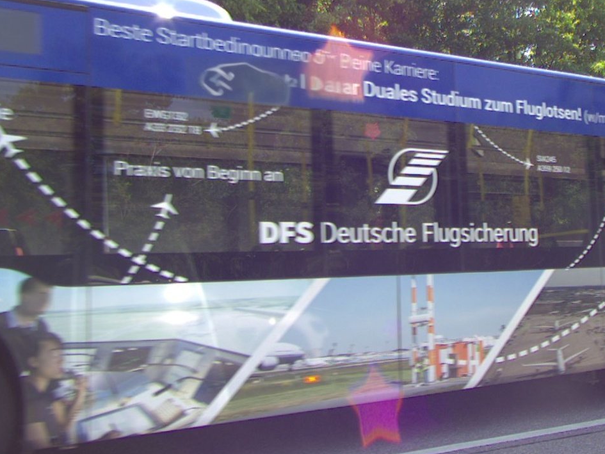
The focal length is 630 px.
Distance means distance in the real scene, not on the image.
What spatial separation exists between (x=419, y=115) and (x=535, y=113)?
4.00 ft

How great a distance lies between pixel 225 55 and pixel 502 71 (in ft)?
7.60

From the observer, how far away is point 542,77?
206 inches

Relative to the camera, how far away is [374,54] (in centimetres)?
469

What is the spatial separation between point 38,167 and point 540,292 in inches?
150

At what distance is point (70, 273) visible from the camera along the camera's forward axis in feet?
12.5

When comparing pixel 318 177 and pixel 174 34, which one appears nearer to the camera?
pixel 174 34

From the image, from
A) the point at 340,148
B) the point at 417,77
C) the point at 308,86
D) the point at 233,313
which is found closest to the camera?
the point at 233,313

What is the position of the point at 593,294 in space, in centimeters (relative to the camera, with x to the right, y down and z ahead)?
(257, 58, 530)

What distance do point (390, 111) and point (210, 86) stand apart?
1362 mm

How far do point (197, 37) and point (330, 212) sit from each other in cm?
182

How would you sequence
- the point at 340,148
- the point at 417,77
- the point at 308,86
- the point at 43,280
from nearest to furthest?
1. the point at 43,280
2. the point at 308,86
3. the point at 417,77
4. the point at 340,148

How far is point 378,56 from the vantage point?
15.4ft

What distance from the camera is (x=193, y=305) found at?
4047mm

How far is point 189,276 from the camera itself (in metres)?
4.03

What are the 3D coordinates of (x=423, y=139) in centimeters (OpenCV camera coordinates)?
(137, -94, 699)

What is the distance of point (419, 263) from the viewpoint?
4.72m

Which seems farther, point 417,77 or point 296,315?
point 417,77

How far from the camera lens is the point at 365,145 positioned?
695 cm

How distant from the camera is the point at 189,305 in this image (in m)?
4.04

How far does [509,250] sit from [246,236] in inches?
85.4

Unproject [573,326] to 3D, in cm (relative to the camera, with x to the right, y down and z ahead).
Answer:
(232, 82, 517)

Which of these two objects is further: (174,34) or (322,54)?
(322,54)
